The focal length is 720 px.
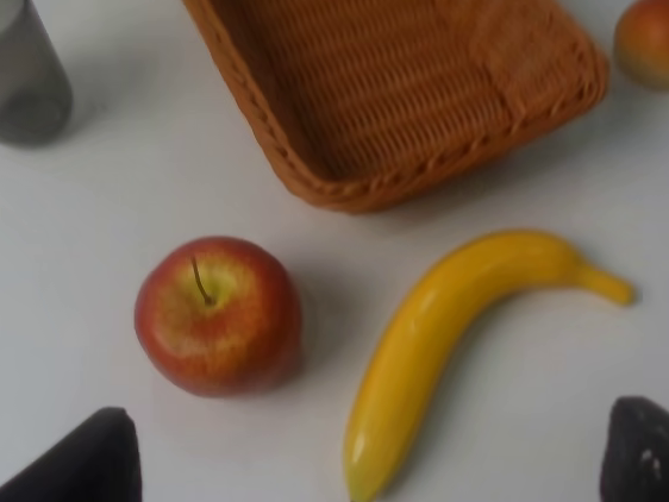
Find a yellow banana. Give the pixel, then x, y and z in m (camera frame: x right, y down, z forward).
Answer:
(448, 337), at (0.061, 0.046, 0.387)

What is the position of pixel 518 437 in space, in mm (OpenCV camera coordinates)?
(99, 101, 393)

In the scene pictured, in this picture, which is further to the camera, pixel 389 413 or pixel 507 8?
pixel 507 8

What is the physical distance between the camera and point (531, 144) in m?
0.490

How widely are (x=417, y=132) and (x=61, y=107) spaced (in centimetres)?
22.9

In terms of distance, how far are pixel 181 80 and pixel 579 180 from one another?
0.283 meters

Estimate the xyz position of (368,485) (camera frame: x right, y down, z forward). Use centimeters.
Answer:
(1.6, 11.4, 35.3)

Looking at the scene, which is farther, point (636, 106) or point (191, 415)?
point (636, 106)

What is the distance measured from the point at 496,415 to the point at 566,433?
0.037 metres

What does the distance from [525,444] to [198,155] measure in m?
0.274

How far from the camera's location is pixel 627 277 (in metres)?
0.440

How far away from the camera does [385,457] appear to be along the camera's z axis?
0.357 m

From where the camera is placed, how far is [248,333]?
353mm

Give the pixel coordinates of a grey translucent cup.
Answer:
(5,55)

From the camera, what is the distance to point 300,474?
38.3cm

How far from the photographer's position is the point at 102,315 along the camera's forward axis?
0.428 metres

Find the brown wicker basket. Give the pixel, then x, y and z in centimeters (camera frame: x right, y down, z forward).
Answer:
(558, 55), at (13.9, -12.2, 45.2)

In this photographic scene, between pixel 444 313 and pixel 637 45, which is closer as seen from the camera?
pixel 444 313

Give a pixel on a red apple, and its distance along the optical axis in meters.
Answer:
[219,314], 0.355 meters

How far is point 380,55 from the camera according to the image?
52.0 cm

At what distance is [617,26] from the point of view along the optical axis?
1.684ft
